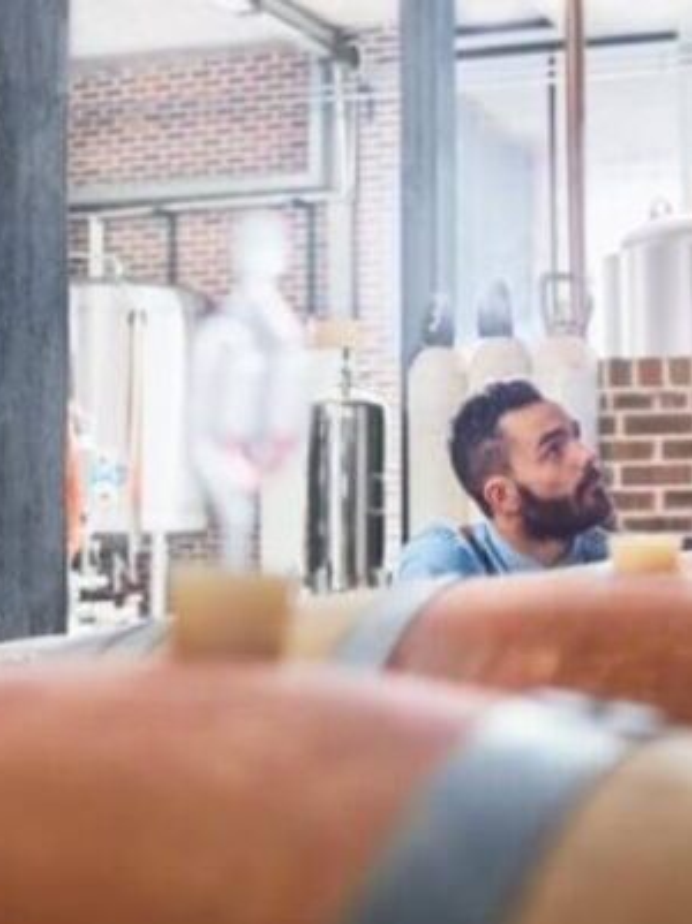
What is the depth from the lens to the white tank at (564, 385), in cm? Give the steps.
Opposite edges: (585, 338), (589, 445)
Actual span across the view ≈ 34.8 cm
Span in the image = √((589 − 585)² + (445 − 338)²) = 107 px
Focal length ≈ 1920 px
Depth = focal length × actual span / span in the image = 1920 × 34.8 / 107 = 624.4 cm
